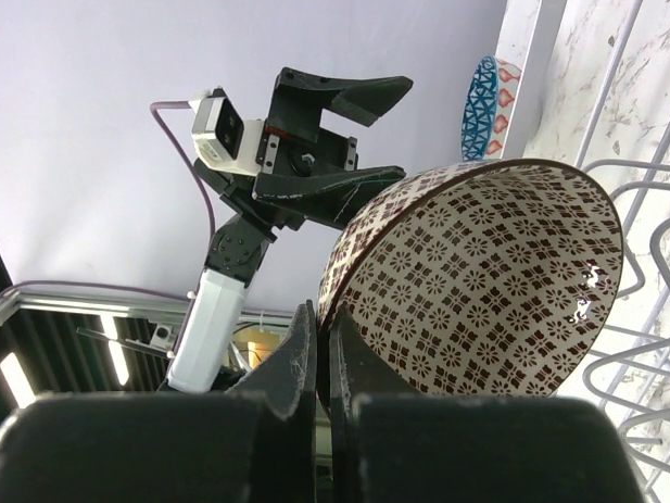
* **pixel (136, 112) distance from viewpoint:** 72 centimeters
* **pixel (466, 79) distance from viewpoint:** 67 centimeters
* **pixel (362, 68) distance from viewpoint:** 67 centimeters
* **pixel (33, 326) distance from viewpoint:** 250 centimeters
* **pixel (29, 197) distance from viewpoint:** 82 centimeters
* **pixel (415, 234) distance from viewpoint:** 17 centimeters
